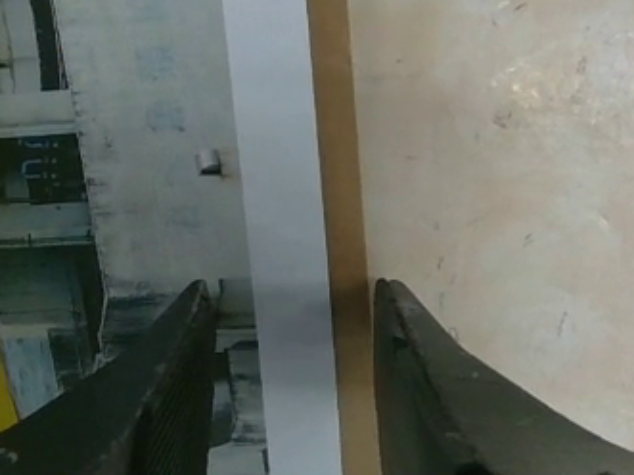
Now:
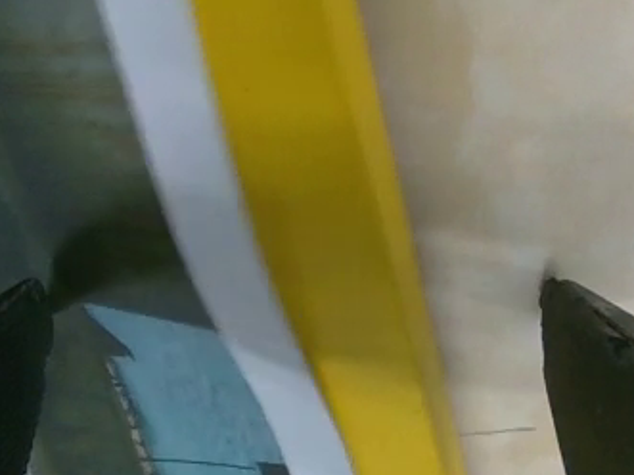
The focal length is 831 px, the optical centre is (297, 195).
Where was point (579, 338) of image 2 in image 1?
on the gripper
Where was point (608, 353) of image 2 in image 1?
on the gripper
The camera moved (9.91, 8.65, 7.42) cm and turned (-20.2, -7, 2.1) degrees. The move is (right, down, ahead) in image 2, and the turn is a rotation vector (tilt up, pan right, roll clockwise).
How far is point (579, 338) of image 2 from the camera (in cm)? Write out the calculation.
Match in image 1: it moves with the camera, so can't triangulate
Depth by eye ≈ 12.9 cm
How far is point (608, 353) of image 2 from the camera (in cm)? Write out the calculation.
Match in image 1: it moves with the camera, so can't triangulate
Depth by eye ≈ 11.8 cm
